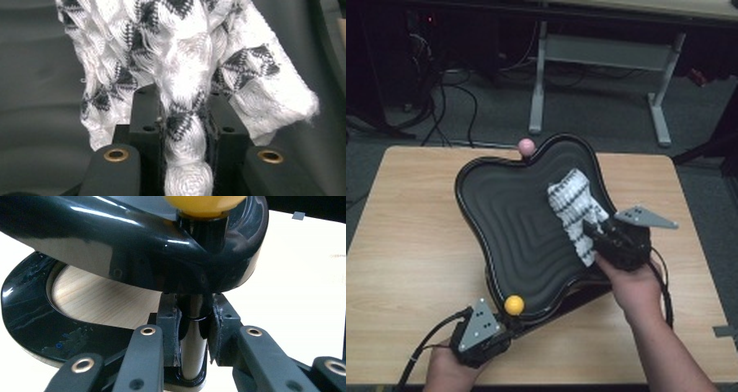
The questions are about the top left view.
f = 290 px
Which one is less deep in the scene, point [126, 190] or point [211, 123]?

Point [126, 190]

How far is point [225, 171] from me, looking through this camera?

8.2 cm

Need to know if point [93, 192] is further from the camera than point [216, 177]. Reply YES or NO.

NO

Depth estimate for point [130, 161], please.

7.0 cm

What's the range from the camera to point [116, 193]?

5.9 cm

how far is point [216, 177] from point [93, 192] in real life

3.7 cm

